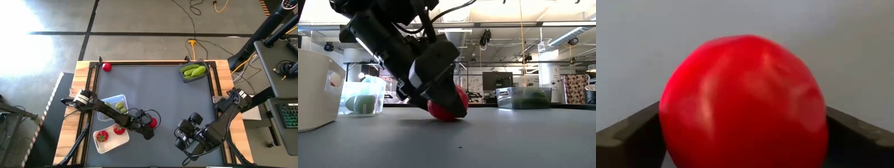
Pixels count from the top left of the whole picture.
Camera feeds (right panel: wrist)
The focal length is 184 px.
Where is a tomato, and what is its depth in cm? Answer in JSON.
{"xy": [742, 103], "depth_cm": 6.7}
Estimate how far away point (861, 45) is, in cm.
15.3
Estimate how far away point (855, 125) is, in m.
0.068
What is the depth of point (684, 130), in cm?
7.0
